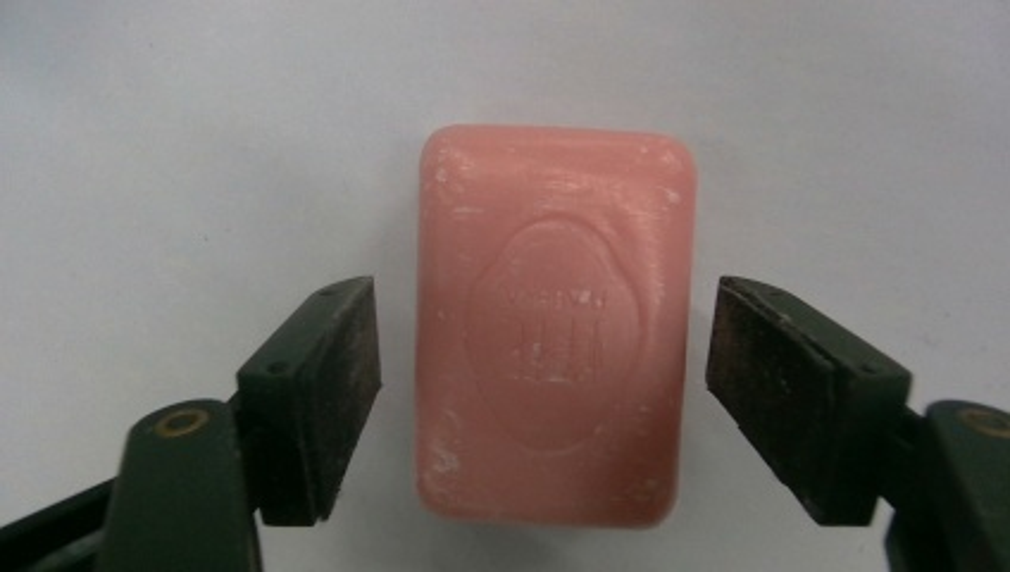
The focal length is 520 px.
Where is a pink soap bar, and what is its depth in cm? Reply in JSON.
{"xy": [553, 322], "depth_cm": 9.2}
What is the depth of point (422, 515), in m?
0.125
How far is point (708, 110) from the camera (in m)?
0.117
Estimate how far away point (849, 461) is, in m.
0.067
